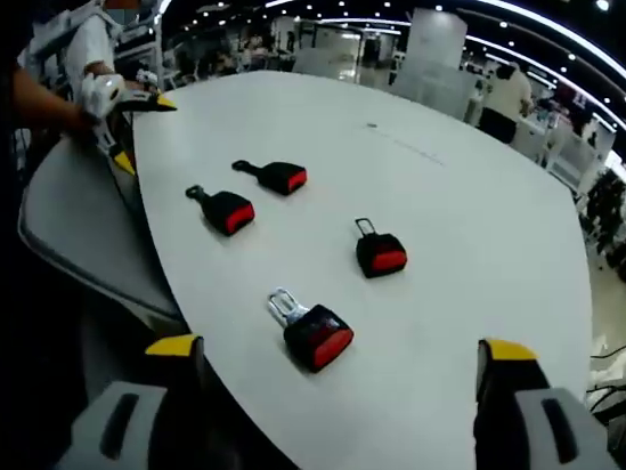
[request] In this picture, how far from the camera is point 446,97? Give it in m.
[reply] Point 446,97 sits 1.077 meters from the camera.
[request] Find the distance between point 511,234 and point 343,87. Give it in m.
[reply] Straight-line distance, point 511,234 to point 343,87: 1.108 meters.
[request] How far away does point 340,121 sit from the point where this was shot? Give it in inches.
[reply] Point 340,121 is at a depth of 25.9 inches.
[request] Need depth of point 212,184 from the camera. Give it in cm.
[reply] Seen from the camera, point 212,184 lies at a depth of 39.0 centimeters.
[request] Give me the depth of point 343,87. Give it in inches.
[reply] In camera coordinates, point 343,87 has a depth of 43.3 inches.
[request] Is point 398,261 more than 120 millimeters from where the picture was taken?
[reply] yes
